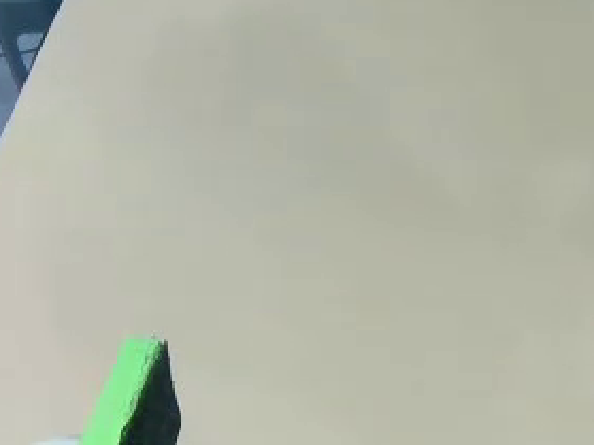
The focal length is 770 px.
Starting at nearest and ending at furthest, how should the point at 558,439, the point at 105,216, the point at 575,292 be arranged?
1. the point at 558,439
2. the point at 575,292
3. the point at 105,216

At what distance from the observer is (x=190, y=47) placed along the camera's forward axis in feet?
1.657

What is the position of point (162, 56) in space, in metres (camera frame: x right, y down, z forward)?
(-0.092, -0.110, 0.506)

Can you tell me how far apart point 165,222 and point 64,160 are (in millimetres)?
89

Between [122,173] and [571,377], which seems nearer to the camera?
[571,377]

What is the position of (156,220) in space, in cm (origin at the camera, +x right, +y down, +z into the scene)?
(-8.0, 0.0, 43.6)

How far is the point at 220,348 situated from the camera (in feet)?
1.278

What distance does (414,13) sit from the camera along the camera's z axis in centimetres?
48.9

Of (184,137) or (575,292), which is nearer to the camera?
(575,292)

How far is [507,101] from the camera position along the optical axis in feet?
1.441

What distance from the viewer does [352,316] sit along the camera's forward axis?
38.6 centimetres

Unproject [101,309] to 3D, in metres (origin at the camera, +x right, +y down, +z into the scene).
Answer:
(-0.107, 0.048, 0.411)

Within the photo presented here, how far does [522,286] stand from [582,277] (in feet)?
0.103

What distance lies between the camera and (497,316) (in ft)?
1.223

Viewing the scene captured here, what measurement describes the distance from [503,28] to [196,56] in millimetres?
201

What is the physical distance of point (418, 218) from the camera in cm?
41.0

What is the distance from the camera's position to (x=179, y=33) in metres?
0.515

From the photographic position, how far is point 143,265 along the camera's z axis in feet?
1.387

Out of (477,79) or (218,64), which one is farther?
(218,64)

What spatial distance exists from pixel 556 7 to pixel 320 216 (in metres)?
0.216

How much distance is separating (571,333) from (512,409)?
5.0cm

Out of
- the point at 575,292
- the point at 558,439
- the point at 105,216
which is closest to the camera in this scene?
the point at 558,439
